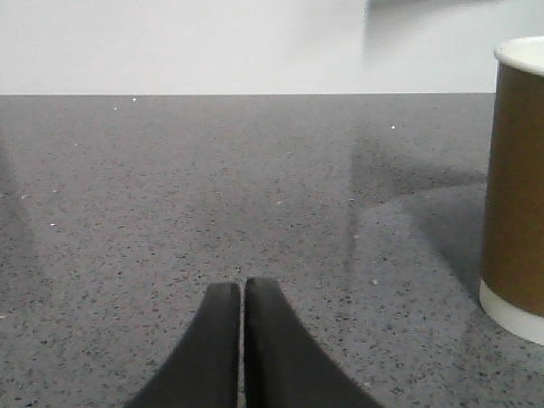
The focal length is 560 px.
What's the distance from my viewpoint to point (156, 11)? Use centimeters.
59.4 centimeters
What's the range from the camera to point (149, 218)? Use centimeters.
35.2 centimeters
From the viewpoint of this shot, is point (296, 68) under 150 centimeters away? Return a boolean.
true
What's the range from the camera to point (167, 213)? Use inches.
14.1 inches
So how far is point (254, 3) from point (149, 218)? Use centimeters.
33.7 centimeters
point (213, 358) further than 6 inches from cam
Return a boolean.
false
